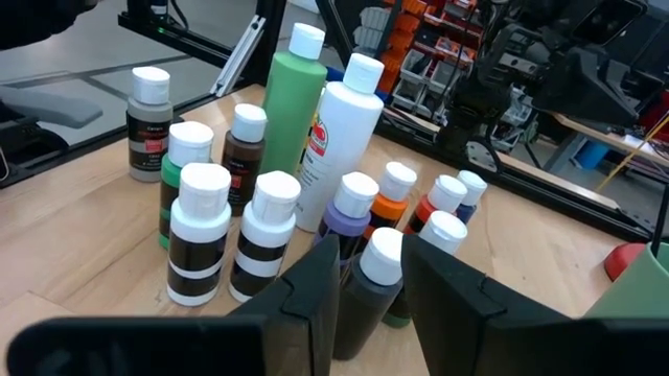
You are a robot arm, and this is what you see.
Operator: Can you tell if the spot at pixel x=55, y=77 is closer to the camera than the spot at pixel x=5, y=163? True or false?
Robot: False
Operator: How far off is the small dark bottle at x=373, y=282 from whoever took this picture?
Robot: 7.7 inches
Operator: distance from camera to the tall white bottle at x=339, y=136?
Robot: 10.8 inches
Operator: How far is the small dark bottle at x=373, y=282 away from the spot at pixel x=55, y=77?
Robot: 101.8 inches
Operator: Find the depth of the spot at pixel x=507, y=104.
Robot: 20.2 inches
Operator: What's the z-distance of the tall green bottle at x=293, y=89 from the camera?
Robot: 11.5 inches
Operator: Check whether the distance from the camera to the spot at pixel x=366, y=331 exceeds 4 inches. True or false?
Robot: True
